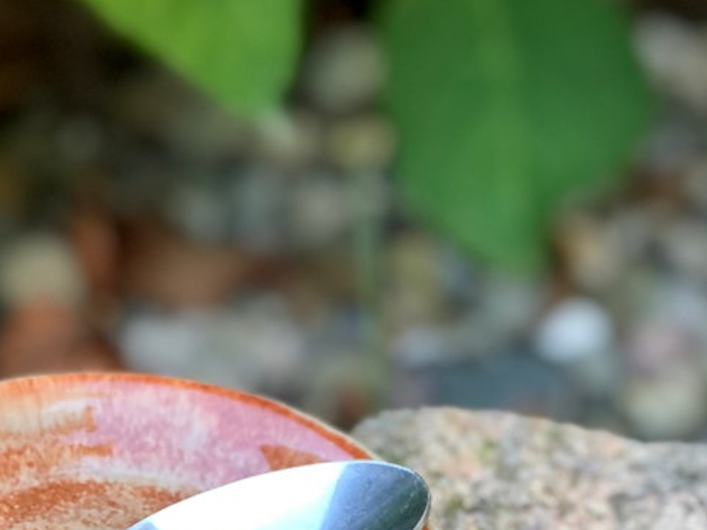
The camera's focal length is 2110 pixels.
Ranking the spot at pixel (374, 302) and the spot at pixel (408, 421) by depth, the farther comes out as the spot at pixel (374, 302).
The distance separating the small white pebble @ (574, 332) and the pebble @ (37, 272) is roughly 145 mm.
The spot at pixel (272, 343) sits 563 mm from the camera.
From the lens, the small white pebble @ (574, 332) is about 567 mm away.
From the lens, the pebble @ (37, 272) is about 565 mm away.
Measured from the camera, the spot at pixel (135, 137) is 617 mm away.
